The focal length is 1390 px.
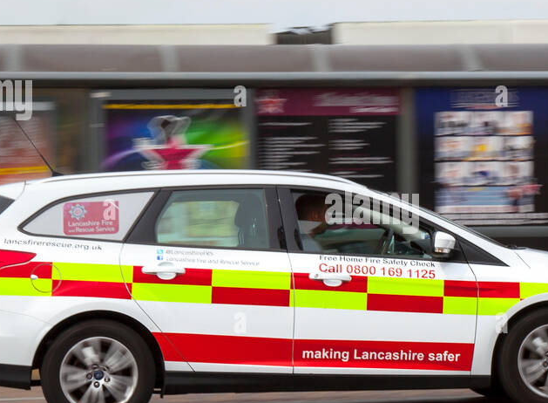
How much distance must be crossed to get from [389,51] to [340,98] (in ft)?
2.94

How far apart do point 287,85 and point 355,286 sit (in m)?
5.12

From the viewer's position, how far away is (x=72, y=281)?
894cm

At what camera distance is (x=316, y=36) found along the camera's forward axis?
15.8m

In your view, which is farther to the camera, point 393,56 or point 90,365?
point 393,56

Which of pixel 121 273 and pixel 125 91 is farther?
pixel 125 91

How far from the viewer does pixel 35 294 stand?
8.93 metres

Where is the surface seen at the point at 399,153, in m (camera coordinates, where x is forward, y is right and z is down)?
(14.02, 1.27, -0.49)

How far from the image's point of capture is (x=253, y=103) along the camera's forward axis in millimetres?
13881

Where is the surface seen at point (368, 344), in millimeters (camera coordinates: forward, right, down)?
(9014, 617, 933)

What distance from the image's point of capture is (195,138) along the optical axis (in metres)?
13.8

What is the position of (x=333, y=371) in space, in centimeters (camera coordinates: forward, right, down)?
(902, 38, 110)

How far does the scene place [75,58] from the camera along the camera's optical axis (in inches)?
555

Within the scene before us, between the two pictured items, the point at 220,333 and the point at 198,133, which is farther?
the point at 198,133

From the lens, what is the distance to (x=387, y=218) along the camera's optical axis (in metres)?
9.25

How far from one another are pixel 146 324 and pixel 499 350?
232 centimetres

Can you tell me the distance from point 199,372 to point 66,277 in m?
1.04

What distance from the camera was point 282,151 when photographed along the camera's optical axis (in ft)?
45.6

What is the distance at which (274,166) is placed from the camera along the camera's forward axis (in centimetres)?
1391

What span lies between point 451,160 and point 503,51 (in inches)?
55.8

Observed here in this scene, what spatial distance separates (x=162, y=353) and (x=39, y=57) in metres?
5.86
